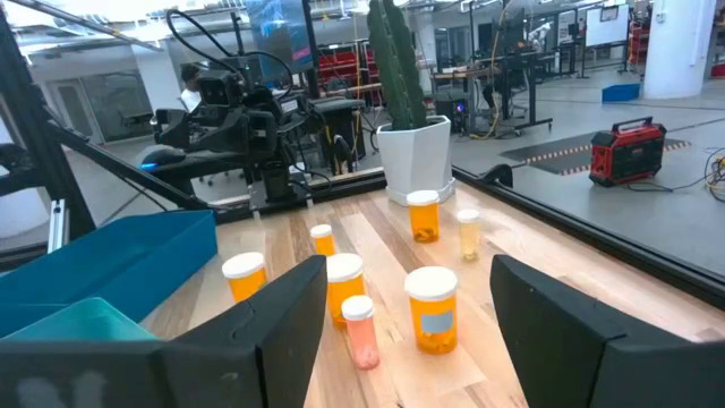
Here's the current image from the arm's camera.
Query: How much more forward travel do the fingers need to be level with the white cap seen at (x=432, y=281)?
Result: approximately 178 mm
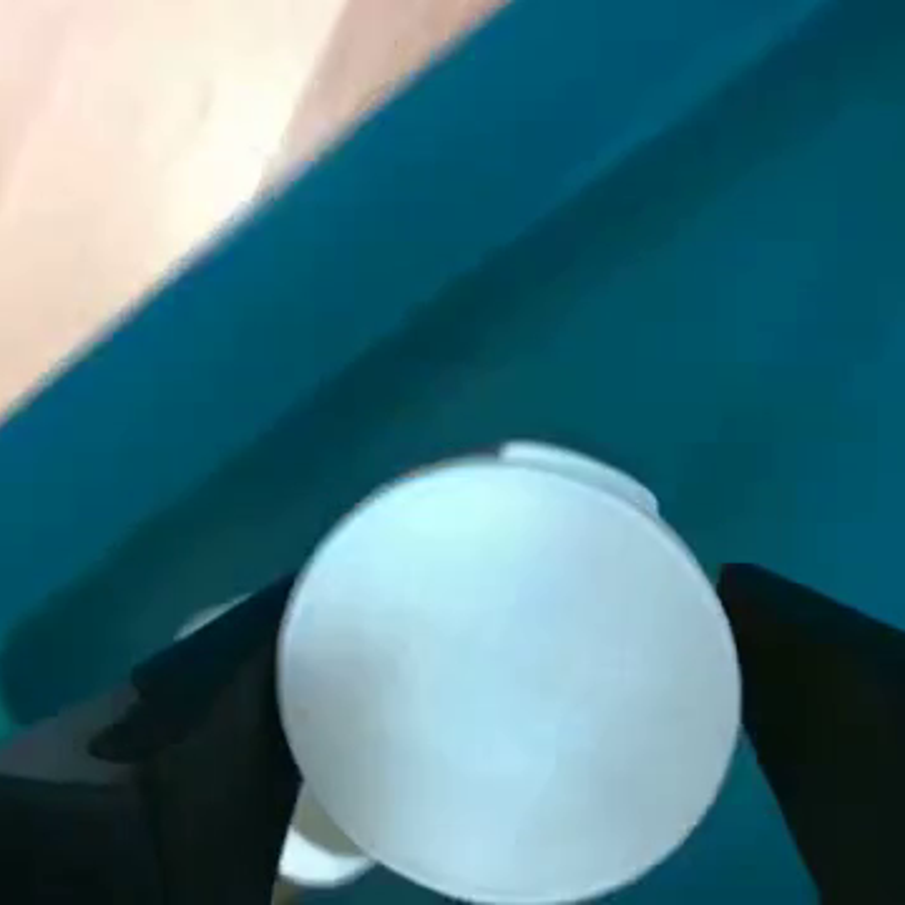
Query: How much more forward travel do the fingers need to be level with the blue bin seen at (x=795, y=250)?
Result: approximately 46 mm
